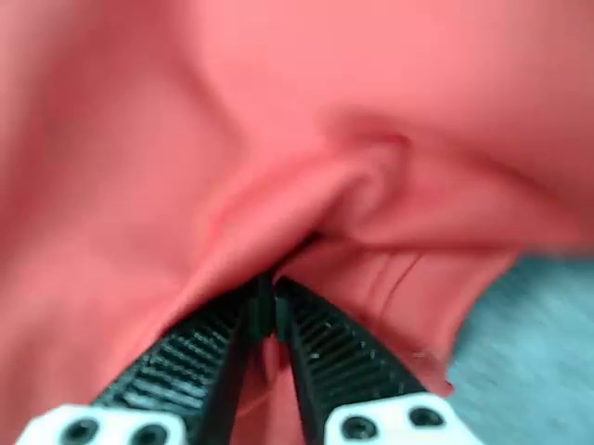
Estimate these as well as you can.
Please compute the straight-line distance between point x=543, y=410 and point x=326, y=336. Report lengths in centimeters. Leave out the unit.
9.2
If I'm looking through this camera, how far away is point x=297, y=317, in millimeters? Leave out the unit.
110
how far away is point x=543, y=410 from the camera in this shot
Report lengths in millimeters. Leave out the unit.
139
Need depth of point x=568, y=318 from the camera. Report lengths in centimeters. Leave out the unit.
13.4
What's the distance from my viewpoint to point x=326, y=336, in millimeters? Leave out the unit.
100
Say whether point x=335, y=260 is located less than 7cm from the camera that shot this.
Nope.
